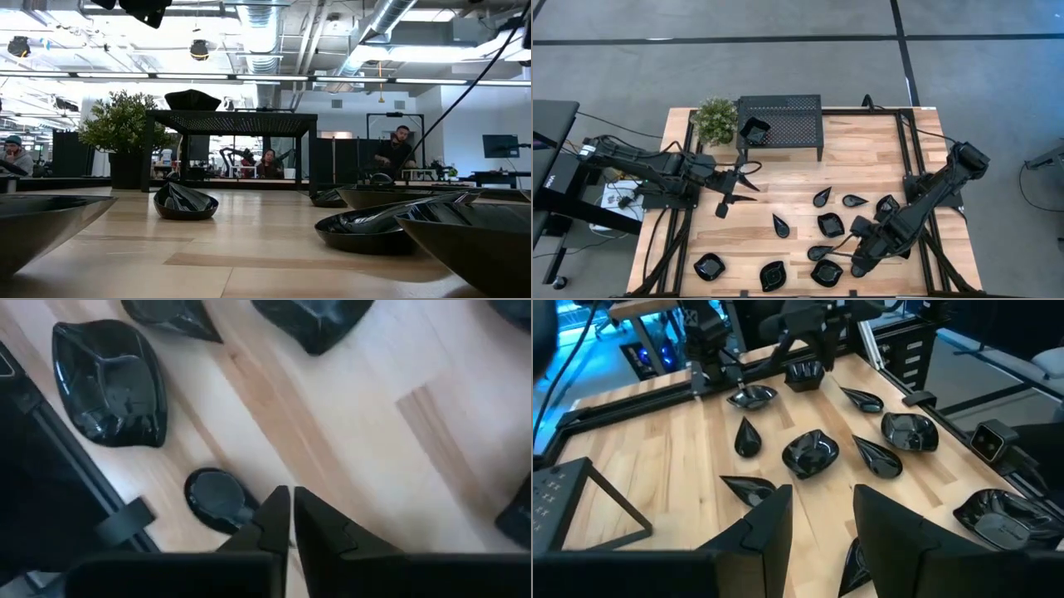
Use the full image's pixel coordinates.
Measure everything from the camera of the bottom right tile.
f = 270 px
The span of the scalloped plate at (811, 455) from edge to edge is 8.1 centimetres.
